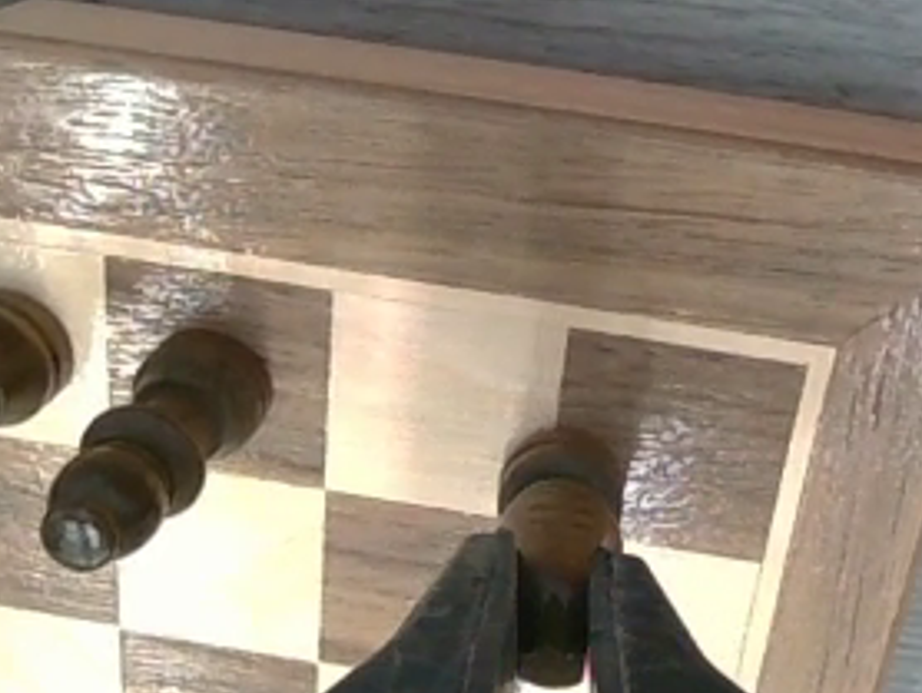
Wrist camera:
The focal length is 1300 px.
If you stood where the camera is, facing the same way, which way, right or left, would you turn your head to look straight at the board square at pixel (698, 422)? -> Right.
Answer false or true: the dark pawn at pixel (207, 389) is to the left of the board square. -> True.
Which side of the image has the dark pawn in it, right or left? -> Left.
